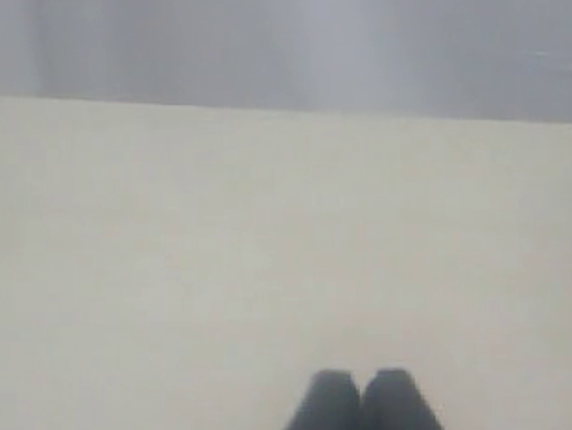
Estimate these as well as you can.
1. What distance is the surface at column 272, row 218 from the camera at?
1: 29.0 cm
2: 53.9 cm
2
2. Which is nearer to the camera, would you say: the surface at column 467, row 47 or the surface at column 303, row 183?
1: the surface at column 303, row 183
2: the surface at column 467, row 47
1
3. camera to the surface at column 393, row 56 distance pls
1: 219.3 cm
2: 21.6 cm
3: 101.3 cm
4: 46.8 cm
3
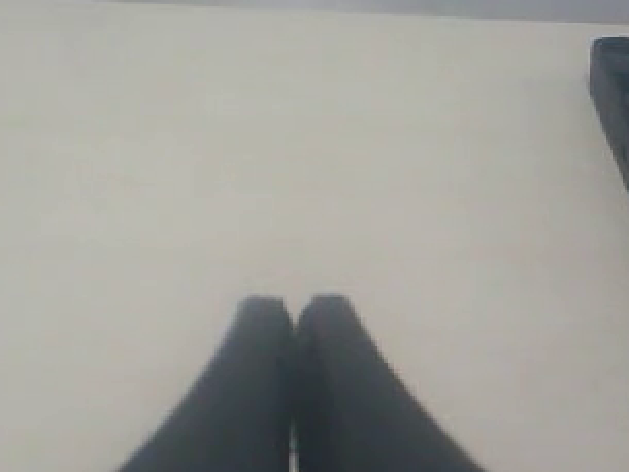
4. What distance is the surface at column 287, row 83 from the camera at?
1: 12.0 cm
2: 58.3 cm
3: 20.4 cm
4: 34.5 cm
2
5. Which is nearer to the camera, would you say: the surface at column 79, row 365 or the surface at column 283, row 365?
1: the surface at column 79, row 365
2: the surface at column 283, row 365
2
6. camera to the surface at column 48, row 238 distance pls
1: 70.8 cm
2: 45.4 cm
2
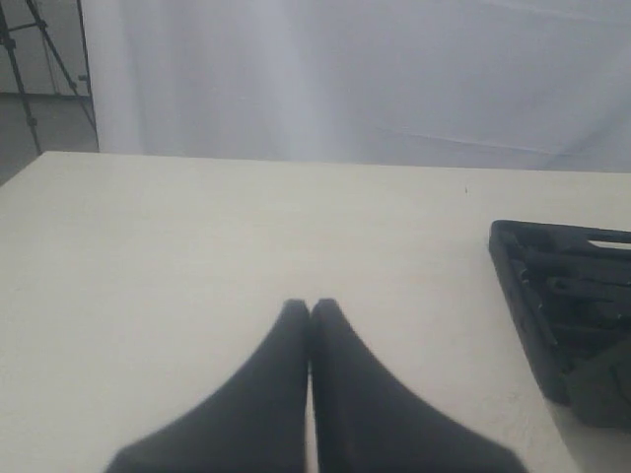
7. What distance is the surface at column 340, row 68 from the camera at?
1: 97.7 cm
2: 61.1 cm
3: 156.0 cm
1
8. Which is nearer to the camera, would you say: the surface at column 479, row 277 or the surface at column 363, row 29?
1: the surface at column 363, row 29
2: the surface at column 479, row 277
2
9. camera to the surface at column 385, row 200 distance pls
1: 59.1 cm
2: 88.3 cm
1
